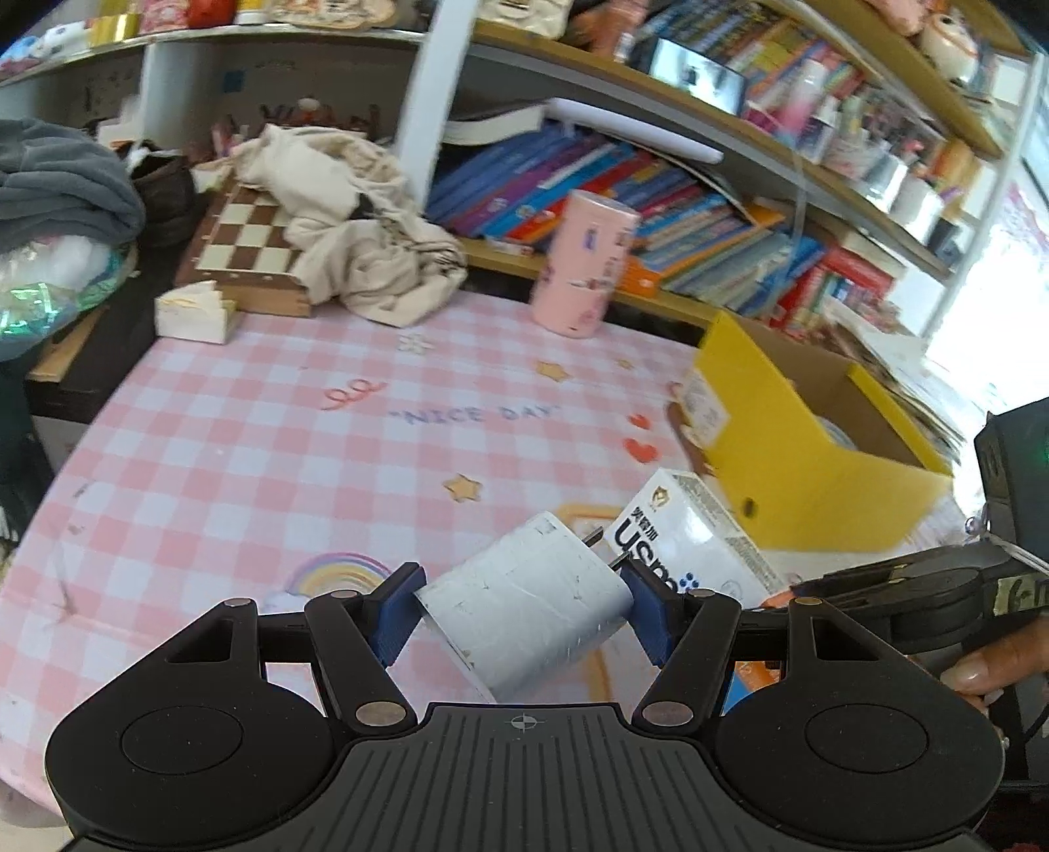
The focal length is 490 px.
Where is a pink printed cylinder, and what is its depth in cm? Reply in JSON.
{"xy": [591, 244], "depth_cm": 49.5}
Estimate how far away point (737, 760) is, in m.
0.048
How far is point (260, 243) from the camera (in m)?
0.403
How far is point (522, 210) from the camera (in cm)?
60.8
